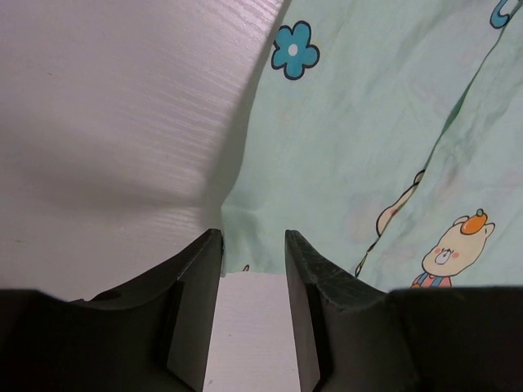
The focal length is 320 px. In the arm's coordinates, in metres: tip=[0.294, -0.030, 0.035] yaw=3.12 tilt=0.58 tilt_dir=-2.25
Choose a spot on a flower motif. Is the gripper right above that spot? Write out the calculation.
Flower motif: at (295, 55)
Where the gripper would land: (237, 215)
Offset right in the picture: about 0.030 m
Offset up in the picture: about 0.076 m
Picture right, in the arm's axes = (cos(yaw), sin(yaw)) = (cos(3.12), sin(3.12)) = (-1.000, 0.022)
Picture up, in the arm's axes = (-sin(yaw), cos(yaw)) = (-0.022, -1.000)
Move = offset right * picture right + offset up * picture up = 0.030 * (-1.000, 0.022) + 0.076 * (-0.022, -1.000) = (-0.032, -0.075) m
Goal = tip + move = (0.294, -0.030) + (-0.032, -0.075) = (0.262, -0.105) m
Length of the move = sqrt((-0.032)^2 + (-0.075)^2) = 0.082 m
Lined up (within 0.02 m)? 0.082 >= 0.02, so no
